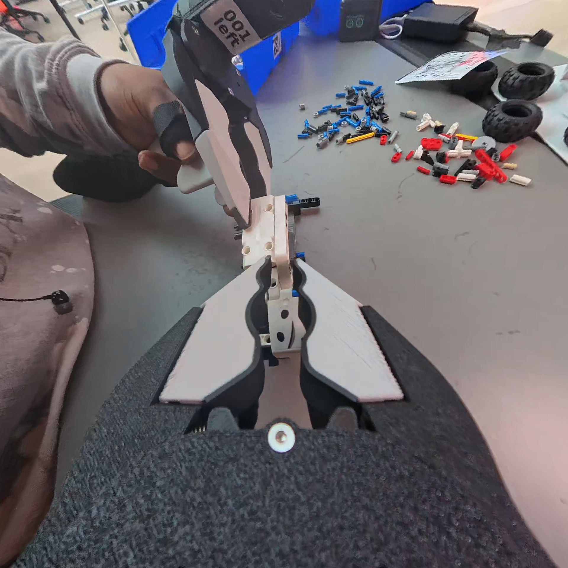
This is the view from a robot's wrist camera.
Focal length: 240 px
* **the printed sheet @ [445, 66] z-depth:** 35.5 cm
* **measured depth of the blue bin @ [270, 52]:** 43.1 cm
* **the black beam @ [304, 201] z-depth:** 28.3 cm
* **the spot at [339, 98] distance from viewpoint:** 39.1 cm
